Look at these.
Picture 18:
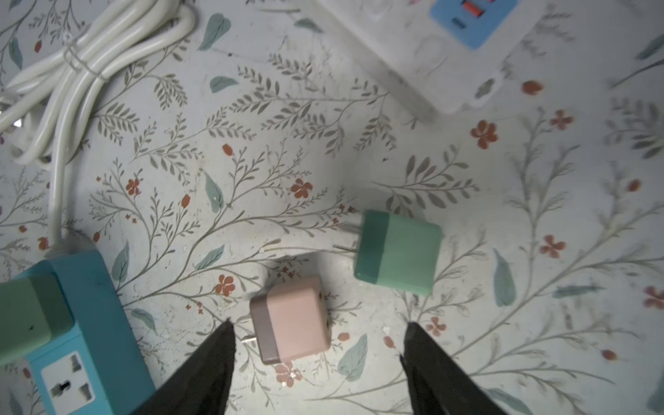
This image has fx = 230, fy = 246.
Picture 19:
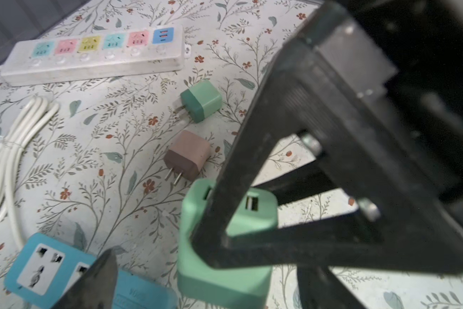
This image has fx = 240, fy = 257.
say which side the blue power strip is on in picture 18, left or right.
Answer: Right
